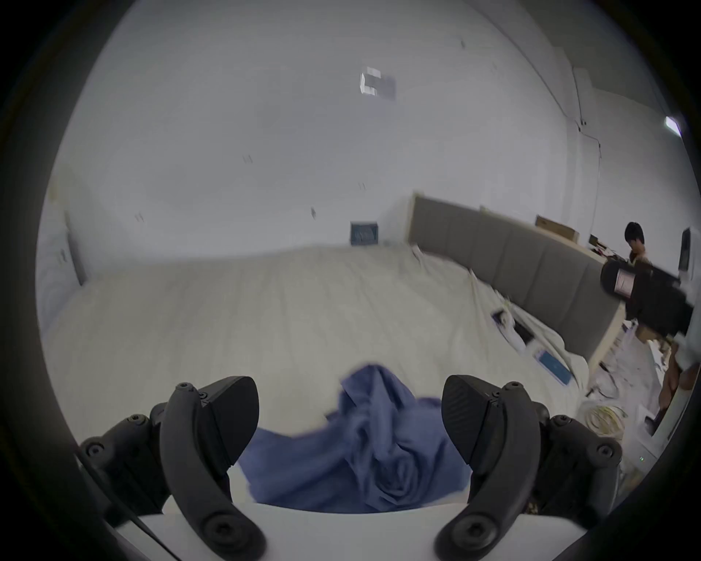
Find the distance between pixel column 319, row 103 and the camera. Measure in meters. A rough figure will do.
0.78
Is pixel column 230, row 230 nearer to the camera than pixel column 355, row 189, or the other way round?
pixel column 230, row 230
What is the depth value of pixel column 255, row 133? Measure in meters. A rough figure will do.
0.75
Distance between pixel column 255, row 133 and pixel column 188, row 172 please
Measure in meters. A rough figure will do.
0.37
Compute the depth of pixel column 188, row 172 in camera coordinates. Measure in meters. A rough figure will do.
0.70
